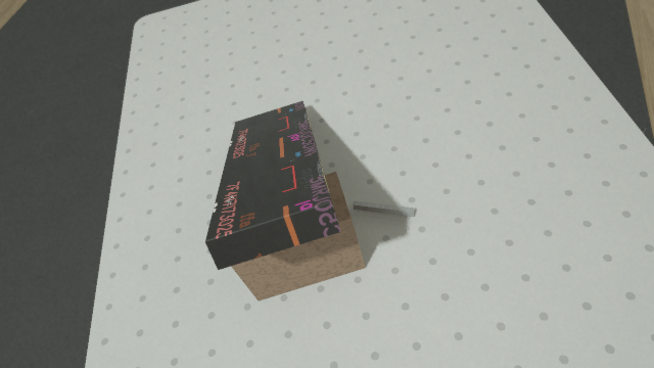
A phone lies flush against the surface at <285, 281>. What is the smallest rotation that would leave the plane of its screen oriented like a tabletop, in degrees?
90
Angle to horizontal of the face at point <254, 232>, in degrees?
60
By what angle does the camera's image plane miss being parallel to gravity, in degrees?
52
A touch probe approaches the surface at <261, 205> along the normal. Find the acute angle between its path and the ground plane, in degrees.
62
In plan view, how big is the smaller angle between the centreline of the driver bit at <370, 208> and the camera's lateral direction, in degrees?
15
